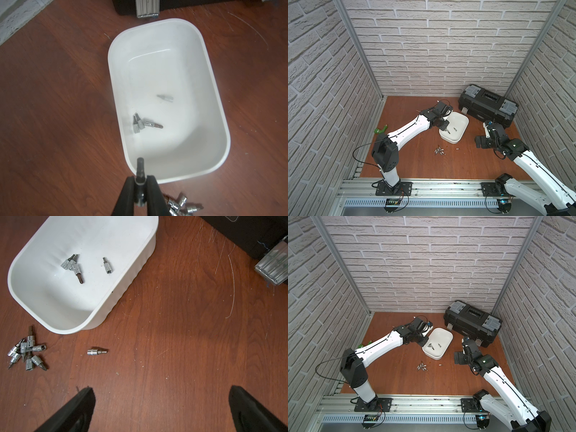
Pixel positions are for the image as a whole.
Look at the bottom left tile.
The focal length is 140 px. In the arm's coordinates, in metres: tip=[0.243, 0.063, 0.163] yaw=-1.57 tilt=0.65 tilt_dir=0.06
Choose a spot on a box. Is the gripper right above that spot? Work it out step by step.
Box: pixel (98, 222)
Where the gripper would land: (168, 365)
Error right in the picture ≈ -0.148 m
Error up in the picture ≈ 0.262 m
Picture right, in the arm's axes = (cos(yaw), sin(yaw)) = (cos(-1.57), sin(-1.57)) = (0.001, -1.000)
Picture up, in the arm's axes = (-sin(yaw), cos(yaw)) = (1.000, 0.001)
Move = error right * picture right + error up * picture up = -0.148 * (0.001, -1.000) + 0.262 * (1.000, 0.001) = (0.262, 0.148) m
Target = tip + move = (0.243, 0.063) + (0.262, 0.148) = (0.505, 0.211) m
Distance to move = sqrt(0.262^2 + 0.148^2) = 0.301 m
Lined up (within 0.02 m)? 0.301 >= 0.02, so no
